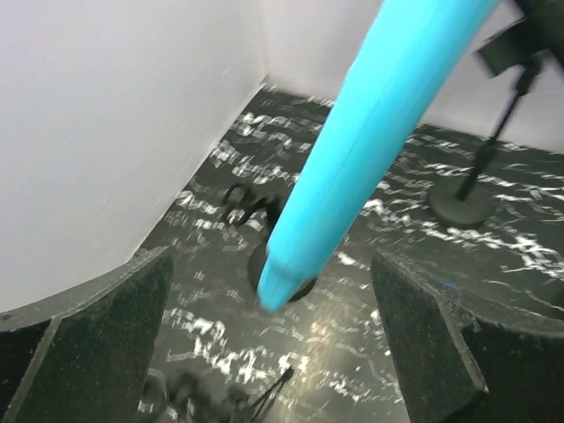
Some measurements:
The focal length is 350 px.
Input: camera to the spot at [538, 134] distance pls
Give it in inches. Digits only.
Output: 27
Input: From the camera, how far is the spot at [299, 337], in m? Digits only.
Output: 0.51
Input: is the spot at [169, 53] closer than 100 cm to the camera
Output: Yes.
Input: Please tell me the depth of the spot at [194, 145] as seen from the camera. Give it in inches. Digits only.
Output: 27
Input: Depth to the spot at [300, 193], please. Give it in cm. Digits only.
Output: 15
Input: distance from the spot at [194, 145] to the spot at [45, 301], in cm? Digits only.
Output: 64
